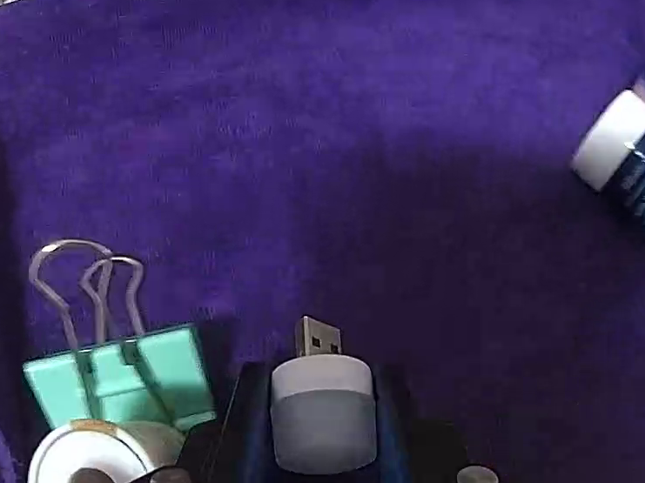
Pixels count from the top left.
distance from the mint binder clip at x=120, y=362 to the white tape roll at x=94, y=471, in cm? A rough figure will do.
3 centimeters

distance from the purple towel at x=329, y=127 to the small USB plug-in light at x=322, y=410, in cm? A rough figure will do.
10 centimeters

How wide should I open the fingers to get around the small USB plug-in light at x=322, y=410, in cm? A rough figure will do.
2 centimeters

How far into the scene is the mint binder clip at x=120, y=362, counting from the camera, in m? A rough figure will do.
0.11 meters

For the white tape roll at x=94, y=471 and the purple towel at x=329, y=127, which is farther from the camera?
the purple towel

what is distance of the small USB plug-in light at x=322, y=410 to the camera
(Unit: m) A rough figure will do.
0.11 meters

